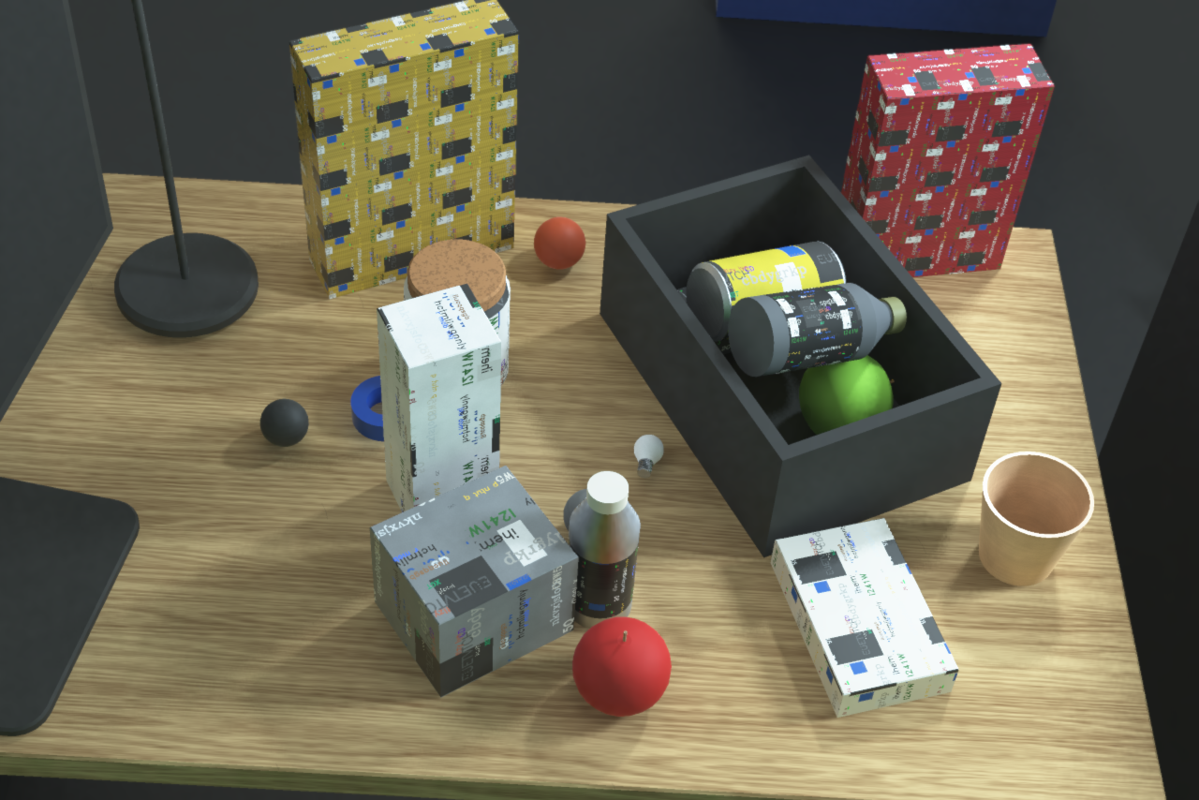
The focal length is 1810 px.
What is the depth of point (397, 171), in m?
1.55
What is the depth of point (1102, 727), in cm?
136.0
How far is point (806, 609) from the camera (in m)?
1.38
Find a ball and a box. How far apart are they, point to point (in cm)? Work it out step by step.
Ball: pixel (284, 422), depth ≈ 147.6 cm
Box: pixel (946, 153), depth ≈ 157.0 cm
Difference in the image plane ≈ 60.4 cm
Depth difference = 157.0 - 147.6 = 9.4 cm
Straight-line distance = √(difference in the image plane² + depth difference²) = √(60.4² + 9.4²) = 61.1 cm
